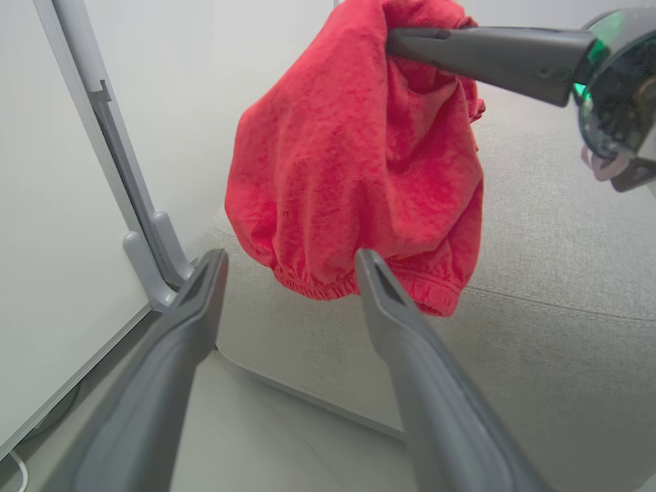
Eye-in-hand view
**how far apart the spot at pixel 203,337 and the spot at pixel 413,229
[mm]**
121 mm

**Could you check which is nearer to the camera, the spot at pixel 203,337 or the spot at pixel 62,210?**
the spot at pixel 203,337

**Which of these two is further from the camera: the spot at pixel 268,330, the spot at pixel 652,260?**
the spot at pixel 268,330

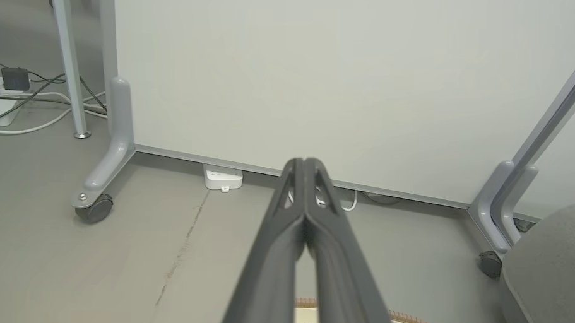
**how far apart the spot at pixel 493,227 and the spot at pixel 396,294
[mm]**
364 mm

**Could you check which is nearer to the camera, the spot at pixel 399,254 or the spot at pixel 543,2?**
the spot at pixel 543,2

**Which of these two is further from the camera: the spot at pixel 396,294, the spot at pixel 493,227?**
the spot at pixel 493,227

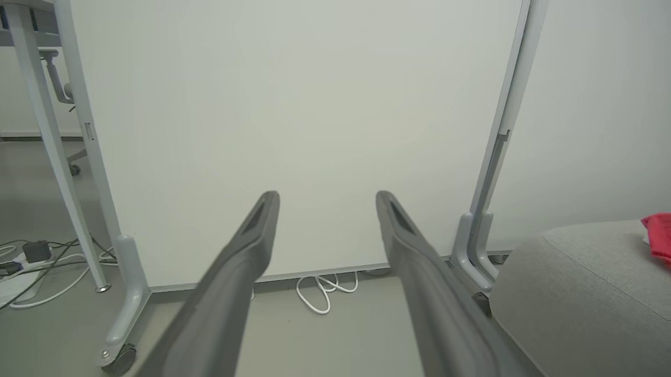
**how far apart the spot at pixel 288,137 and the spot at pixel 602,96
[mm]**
960 mm

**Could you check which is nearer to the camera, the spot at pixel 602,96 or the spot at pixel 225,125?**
the spot at pixel 225,125

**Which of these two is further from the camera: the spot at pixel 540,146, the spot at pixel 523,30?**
the spot at pixel 540,146

